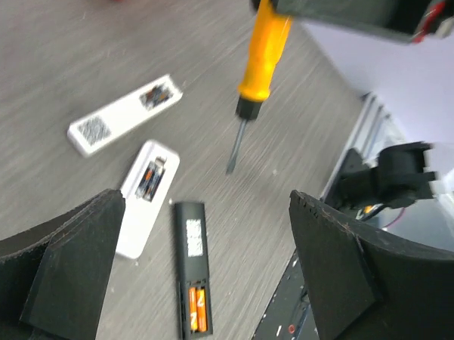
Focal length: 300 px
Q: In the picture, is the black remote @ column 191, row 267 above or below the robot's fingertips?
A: Below.
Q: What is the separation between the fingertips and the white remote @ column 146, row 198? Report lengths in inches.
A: 7.5
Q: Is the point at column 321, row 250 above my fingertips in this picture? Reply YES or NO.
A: NO.
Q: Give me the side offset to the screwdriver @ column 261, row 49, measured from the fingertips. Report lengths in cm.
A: 2.9 to the right
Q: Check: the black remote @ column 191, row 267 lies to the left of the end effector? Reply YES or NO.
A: YES.
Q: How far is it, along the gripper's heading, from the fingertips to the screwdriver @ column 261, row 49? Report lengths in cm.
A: 6.0
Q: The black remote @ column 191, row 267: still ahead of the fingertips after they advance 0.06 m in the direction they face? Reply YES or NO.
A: NO.
